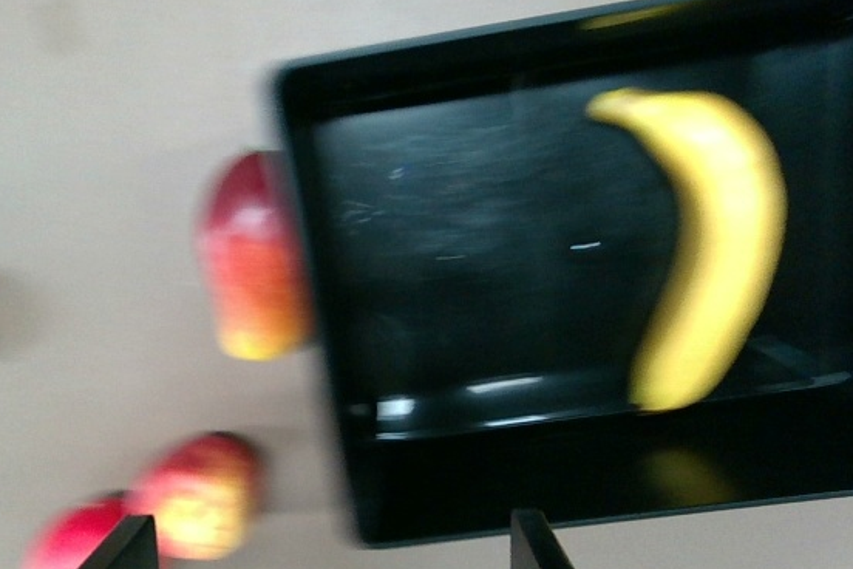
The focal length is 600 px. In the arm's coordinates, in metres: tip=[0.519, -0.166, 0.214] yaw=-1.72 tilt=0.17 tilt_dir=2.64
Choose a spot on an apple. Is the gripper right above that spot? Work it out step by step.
Apple: at (198, 495)
Going straight down, the gripper lands at: (378, 312)
Offset right in the picture ≈ -0.105 m
Offset up in the picture ≈ -0.095 m
Picture right, in the arm's axes = (cos(yaw), sin(yaw)) = (cos(-1.72), sin(-1.72)) = (-0.149, -0.989)
Picture up, in the arm's axes = (-sin(yaw), cos(yaw)) = (0.989, -0.149)
Move = offset right × picture right + offset up × picture up = -0.105 × (-0.149, -0.989) + (-0.095) × (0.989, -0.149) = (-0.078, 0.118) m
New position = tip + move = (0.519, -0.166) + (-0.078, 0.118) = (0.441, -0.048) m
Distance to move = √((-0.078)² + 0.118²) = 0.141 m
Lined up (within 0.02 m)? 0.141 ≥ 0.02, so no
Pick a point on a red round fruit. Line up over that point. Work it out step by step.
Red round fruit: at (76, 538)
Going straight down, the gripper lands at: (378, 312)
Offset right in the picture ≈ -0.186 m
Offset up in the picture ≈ -0.128 m
Picture right, in the arm's axes = (cos(yaw), sin(yaw)) = (cos(-1.72), sin(-1.72)) = (-0.149, -0.989)
Picture up, in the arm's axes = (-sin(yaw), cos(yaw)) = (0.989, -0.149)
Move = offset right × picture right + offset up × picture up = -0.186 × (-0.149, -0.989) + (-0.128) × (0.989, -0.149) = (-0.099, 0.203) m
New position = tip + move = (0.519, -0.166) + (-0.099, 0.203) = (0.420, 0.037) m
Distance to move = √((-0.099)² + 0.203²) = 0.226 m
Lined up to begin with (within 0.02 m)? 0.226 ≥ 0.02, so no
